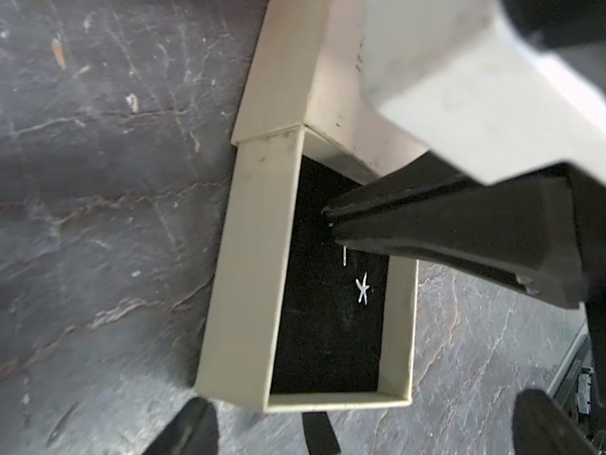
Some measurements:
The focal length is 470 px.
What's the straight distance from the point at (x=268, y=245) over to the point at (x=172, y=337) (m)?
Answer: Approximately 0.037 m.
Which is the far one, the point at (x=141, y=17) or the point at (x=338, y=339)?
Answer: The point at (x=338, y=339).
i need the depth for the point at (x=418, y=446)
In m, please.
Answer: Approximately 0.240 m.
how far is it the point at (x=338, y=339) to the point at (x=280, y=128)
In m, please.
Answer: Approximately 0.075 m.
